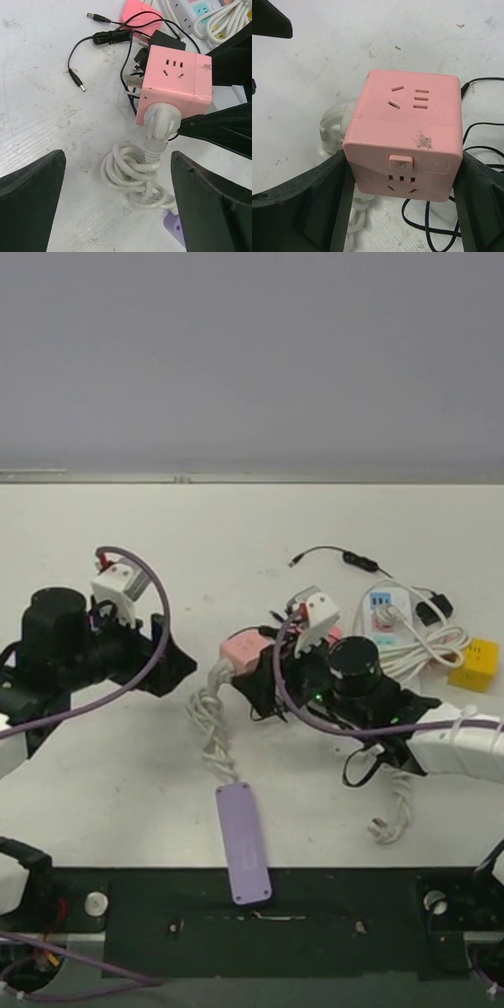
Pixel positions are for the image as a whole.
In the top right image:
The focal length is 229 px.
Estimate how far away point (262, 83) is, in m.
0.400
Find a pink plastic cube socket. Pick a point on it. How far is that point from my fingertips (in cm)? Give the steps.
Where the fingertips would meet: at (403, 153), depth ~ 14.9 cm
Pink plastic cube socket: at (405, 136), depth ~ 11.0 cm
Ahead = object depth - fingertip depth = 11.0 - 14.9 = -3.9 cm
Right of the fingertips ~ 0.2 cm
Down from the fingertips ~ -1.3 cm
Straight-line distance = sqrt(ahead**2 + right**2 + down**2) = sqrt((-3.9)**2 + 0.2**2 + (-1.3)**2) = 4.1 cm
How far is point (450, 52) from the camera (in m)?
0.300
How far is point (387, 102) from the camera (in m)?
0.125
